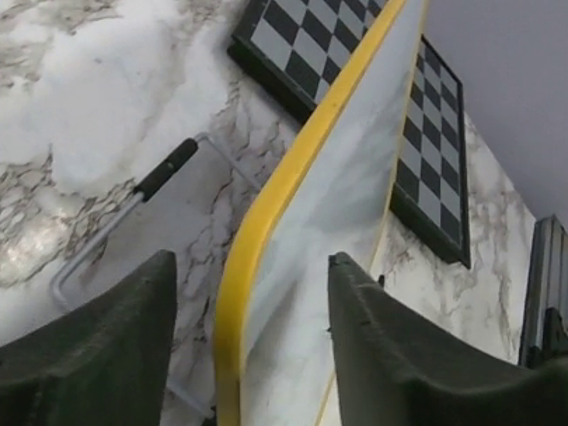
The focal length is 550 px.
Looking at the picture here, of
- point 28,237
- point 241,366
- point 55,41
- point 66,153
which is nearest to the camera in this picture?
point 241,366

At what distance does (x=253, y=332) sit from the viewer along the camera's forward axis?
11.4 cm

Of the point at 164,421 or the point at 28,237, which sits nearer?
the point at 164,421

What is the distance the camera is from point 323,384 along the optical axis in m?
0.287

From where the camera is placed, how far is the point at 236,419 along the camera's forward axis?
0.121m

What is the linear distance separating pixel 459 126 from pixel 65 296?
53.8 cm

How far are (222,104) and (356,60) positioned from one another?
22.9 cm

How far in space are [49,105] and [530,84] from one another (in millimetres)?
681

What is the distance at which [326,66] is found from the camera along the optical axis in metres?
0.478

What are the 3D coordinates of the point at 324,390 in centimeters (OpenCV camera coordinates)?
(2.1, 9.4, 29.4)

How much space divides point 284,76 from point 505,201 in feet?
1.486

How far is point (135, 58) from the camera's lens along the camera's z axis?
345mm

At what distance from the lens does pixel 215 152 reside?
0.365 m

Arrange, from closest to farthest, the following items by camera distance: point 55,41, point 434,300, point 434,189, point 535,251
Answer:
point 55,41, point 434,300, point 434,189, point 535,251

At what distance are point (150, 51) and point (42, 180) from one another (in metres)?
0.132

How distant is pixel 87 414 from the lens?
6.9 centimetres

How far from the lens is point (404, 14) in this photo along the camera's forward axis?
9.31 inches

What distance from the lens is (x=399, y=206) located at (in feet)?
1.622

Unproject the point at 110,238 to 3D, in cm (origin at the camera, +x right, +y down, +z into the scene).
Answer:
(-9.0, 1.3, 28.3)

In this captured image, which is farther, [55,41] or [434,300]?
[434,300]

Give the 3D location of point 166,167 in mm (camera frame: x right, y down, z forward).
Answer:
(-70, -27, 323)

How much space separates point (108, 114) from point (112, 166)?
0.109 ft

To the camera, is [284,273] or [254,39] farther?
[254,39]
